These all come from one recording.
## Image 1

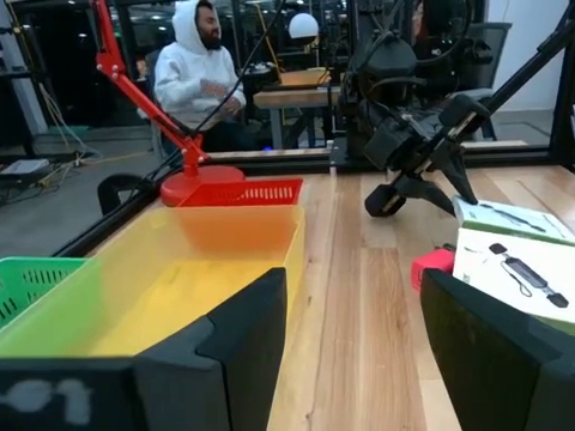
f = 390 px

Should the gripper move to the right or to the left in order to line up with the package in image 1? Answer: right
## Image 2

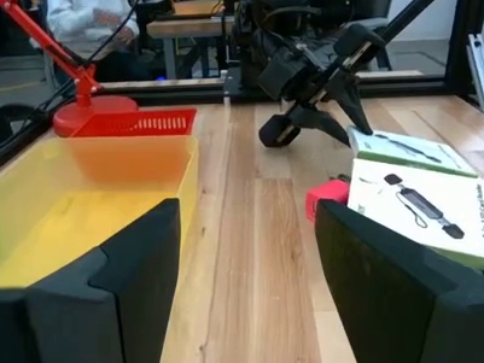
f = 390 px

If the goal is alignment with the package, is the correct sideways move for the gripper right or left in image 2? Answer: right
